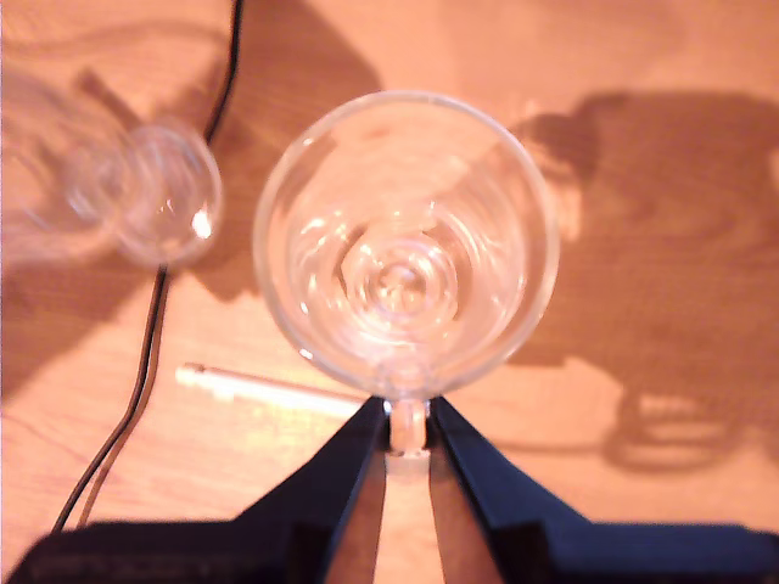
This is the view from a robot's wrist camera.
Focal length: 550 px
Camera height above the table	28.4 cm.
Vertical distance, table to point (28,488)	0.0 cm.
